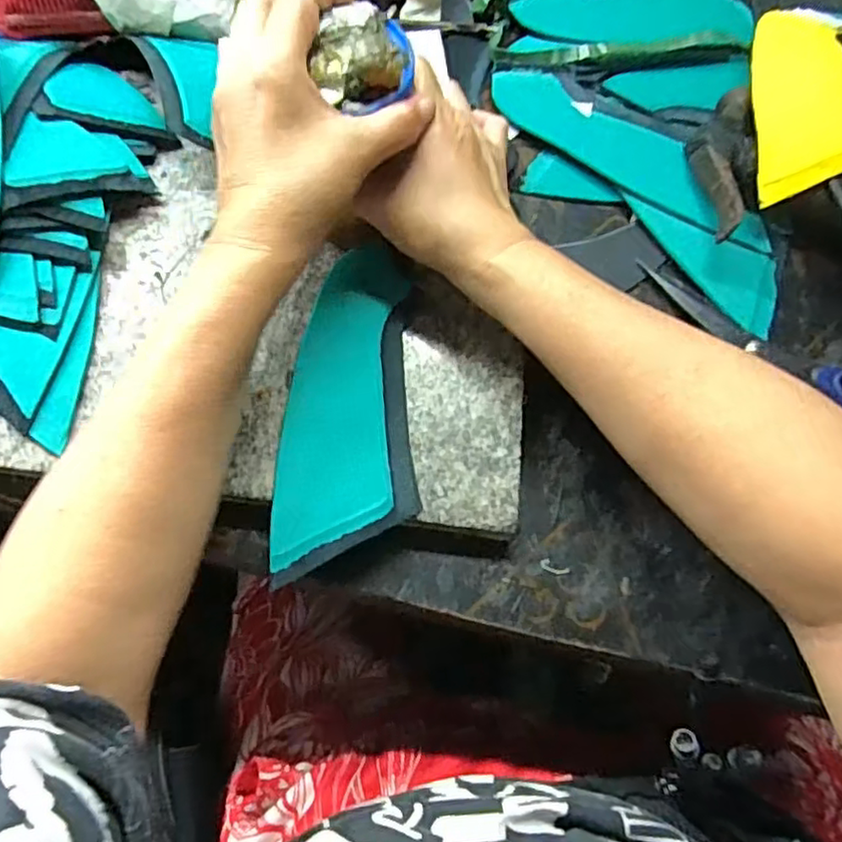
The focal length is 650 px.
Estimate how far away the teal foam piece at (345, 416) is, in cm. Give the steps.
Endpoints: (345, 253), (345, 552)
Real size: about 15.9 cm
Size in pixels = 552 - 253 = 299 px
Distance = focal length * real size / size in pixels = 650 * 15.9 / 299 = 34.6 cm
